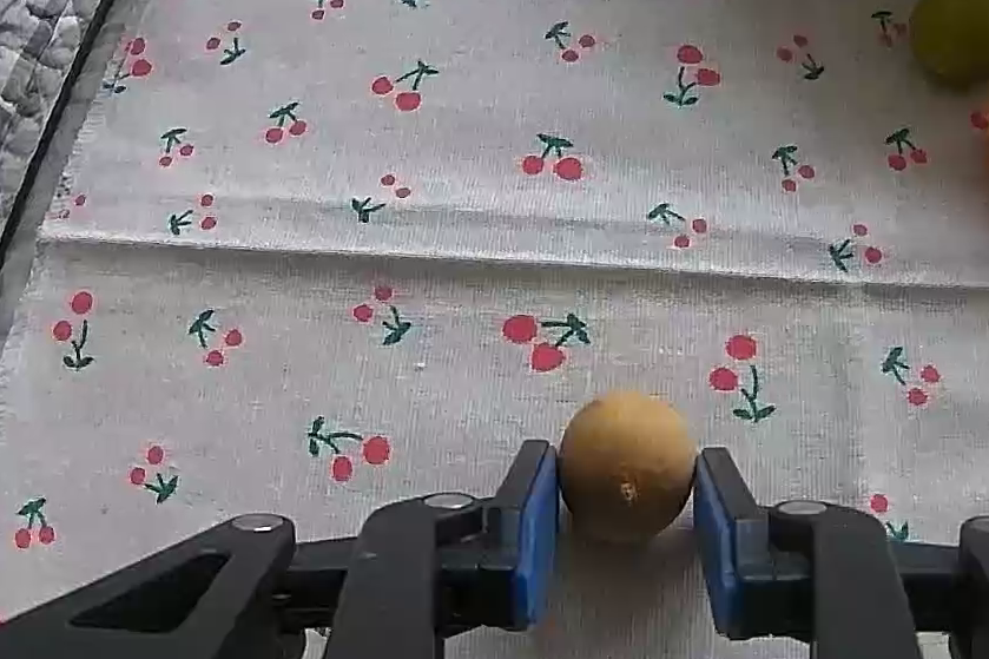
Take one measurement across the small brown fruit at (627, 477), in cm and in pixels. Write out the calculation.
True size ≈ 2.6 cm
Endpoints: (627, 390), (627, 544)
Apparent size = 544 − 390 = 154 px
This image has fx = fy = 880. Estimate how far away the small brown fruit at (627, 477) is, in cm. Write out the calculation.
Depth = focal length × true size ÷ apparent size = 880 × 2.6 ÷ 154 = 14.9 cm
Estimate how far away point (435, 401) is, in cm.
17.3
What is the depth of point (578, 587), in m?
0.158
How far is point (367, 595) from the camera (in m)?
0.079
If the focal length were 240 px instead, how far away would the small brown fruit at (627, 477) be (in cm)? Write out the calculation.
Depth = focal length × true size ÷ apparent size = 240 × 2.6 ÷ 154 = 4.1 cm
